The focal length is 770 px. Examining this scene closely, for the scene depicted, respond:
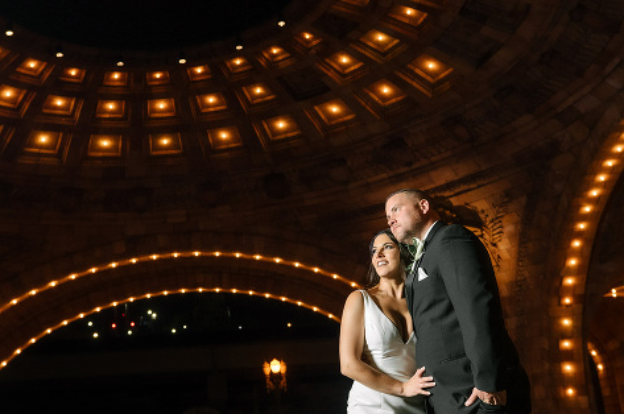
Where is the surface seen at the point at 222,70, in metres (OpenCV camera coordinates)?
(-2.42, -3.69, 20.50)

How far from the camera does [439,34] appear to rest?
61.7ft

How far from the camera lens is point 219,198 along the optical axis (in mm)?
23653

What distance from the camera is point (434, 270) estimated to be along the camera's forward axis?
4574mm

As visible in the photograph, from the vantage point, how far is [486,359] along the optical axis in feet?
13.4

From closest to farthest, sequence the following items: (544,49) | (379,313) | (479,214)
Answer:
(379,313) → (544,49) → (479,214)

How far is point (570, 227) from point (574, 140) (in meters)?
2.33

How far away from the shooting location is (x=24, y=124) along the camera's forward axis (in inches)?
842

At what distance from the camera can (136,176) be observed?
2337cm

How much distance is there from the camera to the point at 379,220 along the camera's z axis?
2287cm

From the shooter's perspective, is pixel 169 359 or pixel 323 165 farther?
pixel 169 359

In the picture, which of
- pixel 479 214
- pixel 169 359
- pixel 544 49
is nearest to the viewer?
pixel 544 49

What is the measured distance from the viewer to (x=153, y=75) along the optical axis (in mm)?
20510

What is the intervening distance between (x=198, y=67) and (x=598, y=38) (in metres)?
9.98

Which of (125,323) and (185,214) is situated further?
(125,323)

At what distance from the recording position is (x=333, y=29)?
19029 millimetres

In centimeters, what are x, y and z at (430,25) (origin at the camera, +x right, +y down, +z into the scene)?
(290, -443, 1855)

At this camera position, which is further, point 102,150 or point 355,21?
point 102,150

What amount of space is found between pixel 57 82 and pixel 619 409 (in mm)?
21501

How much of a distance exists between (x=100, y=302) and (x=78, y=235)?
259 cm

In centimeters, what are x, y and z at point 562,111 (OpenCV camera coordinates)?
(628, -240, 1920)

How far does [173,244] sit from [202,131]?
363 cm

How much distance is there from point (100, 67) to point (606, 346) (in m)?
20.0
